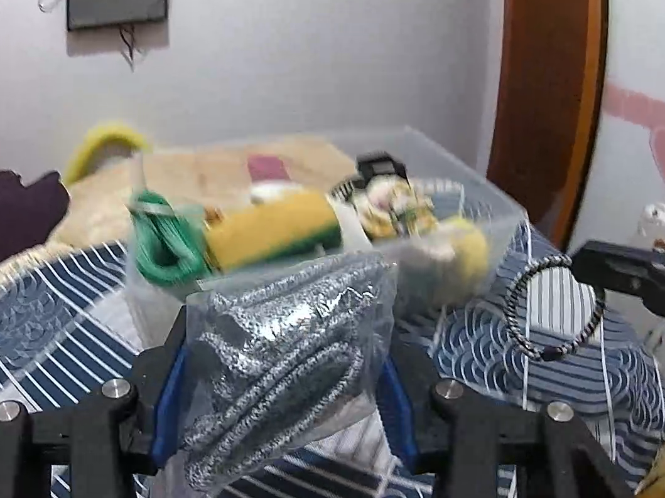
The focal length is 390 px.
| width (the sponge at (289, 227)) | 1 inch. |
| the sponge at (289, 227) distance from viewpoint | 8 inches. |
